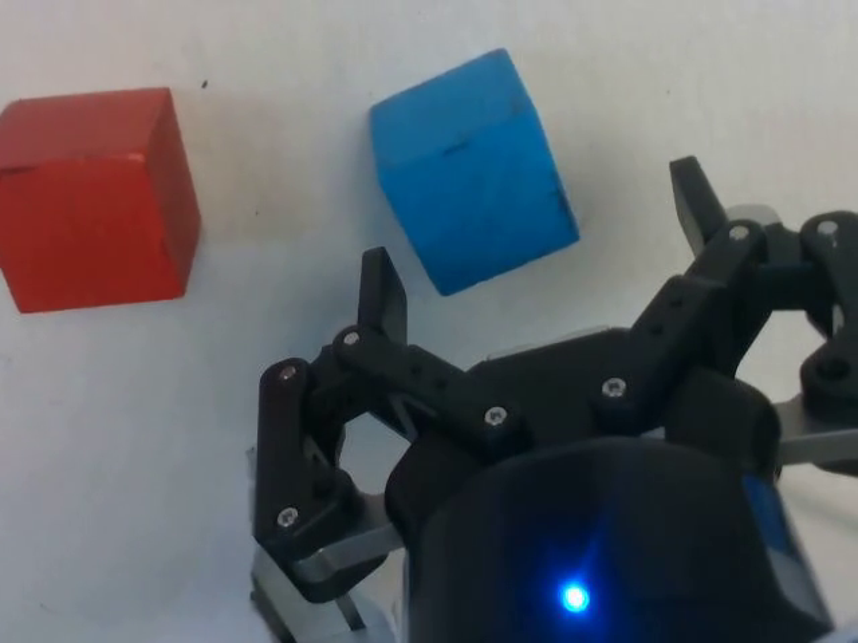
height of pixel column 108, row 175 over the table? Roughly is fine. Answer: 49 mm.
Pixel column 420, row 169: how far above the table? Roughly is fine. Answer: 50 mm.
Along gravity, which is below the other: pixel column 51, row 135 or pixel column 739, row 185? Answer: Pixel column 739, row 185.
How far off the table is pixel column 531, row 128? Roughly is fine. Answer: 50 mm.
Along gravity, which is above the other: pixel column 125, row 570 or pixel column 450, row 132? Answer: Pixel column 450, row 132.
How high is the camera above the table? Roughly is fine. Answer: 261 mm.
